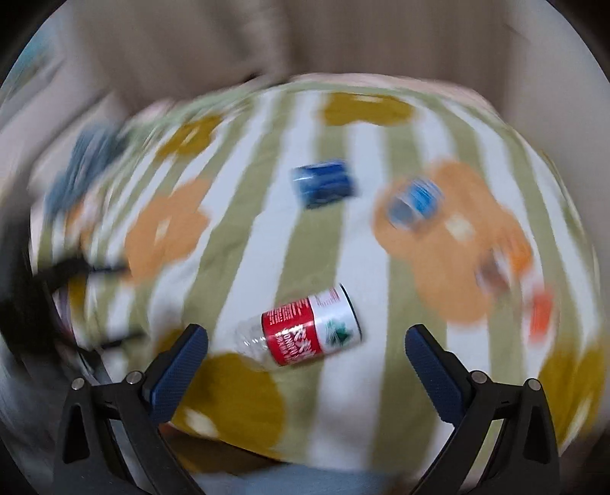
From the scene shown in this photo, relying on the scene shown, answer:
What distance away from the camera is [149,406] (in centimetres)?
5.6

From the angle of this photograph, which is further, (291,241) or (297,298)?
(291,241)

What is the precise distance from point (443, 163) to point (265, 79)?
0.74 meters

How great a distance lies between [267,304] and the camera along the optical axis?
0.972 feet

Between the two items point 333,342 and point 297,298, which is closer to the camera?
point 333,342

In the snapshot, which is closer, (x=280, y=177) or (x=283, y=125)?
(x=280, y=177)

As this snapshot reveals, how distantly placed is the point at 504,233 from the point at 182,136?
2.960ft

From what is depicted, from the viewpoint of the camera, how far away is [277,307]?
29.2 centimetres

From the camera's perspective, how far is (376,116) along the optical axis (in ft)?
1.44

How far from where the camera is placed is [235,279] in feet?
1.06

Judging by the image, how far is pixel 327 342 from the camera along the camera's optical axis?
21.2 cm

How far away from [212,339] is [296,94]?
0.66m

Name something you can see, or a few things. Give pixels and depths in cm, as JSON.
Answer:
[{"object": "red-and-white labelled cup", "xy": [310, 331], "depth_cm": 21.0}]

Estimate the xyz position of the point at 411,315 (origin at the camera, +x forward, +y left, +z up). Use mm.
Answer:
(251, -125, -66)

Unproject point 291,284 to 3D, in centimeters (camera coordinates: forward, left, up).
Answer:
(30.6, 1.9, -3.3)

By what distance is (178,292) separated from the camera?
1.066 ft

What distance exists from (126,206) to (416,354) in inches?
28.25

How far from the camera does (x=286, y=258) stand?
328 mm
